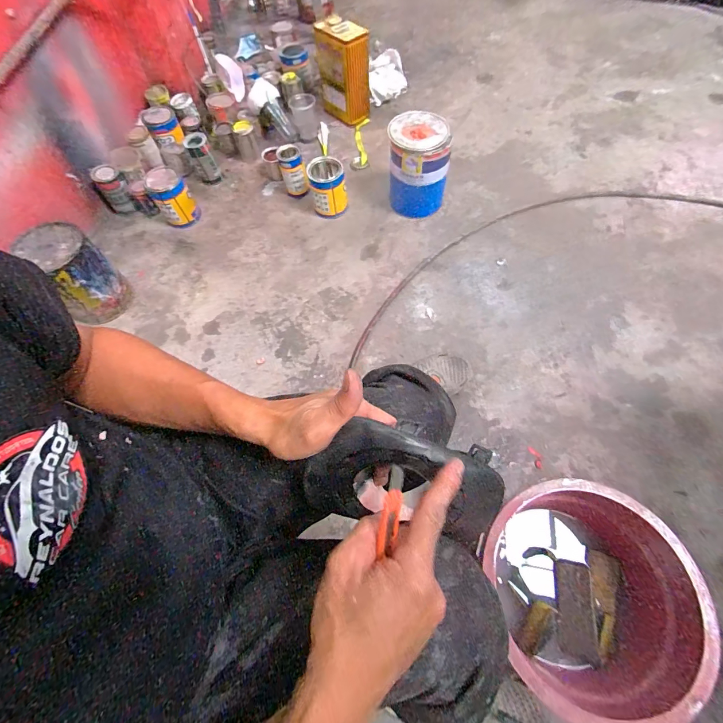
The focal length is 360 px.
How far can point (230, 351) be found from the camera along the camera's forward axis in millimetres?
904

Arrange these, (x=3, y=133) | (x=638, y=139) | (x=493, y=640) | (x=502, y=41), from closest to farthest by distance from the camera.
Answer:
(x=493, y=640) → (x=3, y=133) → (x=638, y=139) → (x=502, y=41)

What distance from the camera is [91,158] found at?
994 mm

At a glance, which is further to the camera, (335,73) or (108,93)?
(335,73)

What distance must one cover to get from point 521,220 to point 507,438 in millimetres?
643

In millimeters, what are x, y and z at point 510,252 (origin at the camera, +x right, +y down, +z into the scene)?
(413, -300, 986)

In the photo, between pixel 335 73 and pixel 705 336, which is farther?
pixel 335 73

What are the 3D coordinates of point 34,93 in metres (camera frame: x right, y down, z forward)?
(-0.771, -0.633, 0.843)

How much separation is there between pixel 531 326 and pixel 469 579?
0.721 metres

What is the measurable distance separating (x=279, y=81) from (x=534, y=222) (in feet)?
3.190

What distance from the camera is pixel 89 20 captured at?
93.7cm

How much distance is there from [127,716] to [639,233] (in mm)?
1323

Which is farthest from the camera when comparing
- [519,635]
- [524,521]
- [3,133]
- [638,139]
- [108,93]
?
[638,139]

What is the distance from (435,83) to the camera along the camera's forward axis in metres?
1.303

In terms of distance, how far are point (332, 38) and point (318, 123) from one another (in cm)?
23.9

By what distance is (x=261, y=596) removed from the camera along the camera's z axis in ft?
1.061

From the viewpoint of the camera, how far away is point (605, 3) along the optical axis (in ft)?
4.809

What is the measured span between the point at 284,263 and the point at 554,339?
2.415 ft

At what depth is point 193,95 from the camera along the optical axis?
1.228 m

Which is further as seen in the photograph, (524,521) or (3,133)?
(3,133)

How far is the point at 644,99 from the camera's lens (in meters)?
1.224

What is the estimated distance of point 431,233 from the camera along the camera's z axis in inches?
40.57

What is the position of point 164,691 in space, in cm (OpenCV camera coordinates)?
(-15.2, 25.6, 27.7)
